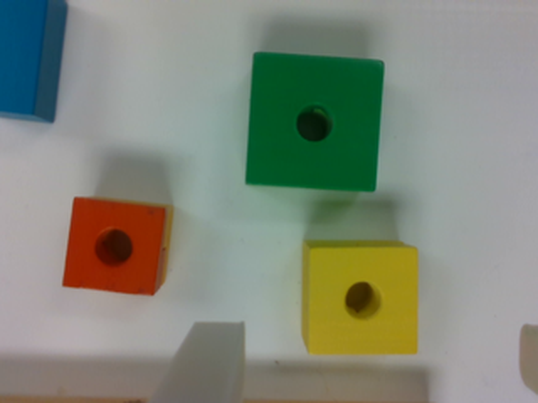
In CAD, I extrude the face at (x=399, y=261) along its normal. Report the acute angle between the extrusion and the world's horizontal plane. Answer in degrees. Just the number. 89
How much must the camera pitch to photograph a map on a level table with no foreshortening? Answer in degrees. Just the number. 3
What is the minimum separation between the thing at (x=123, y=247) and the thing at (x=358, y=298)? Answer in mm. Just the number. 63
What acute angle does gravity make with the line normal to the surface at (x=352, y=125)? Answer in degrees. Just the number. 1
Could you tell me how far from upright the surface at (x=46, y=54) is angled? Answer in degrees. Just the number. 0
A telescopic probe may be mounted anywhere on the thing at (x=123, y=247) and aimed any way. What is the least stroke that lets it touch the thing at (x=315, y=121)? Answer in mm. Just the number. 37
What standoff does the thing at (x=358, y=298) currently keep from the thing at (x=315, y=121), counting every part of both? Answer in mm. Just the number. 25
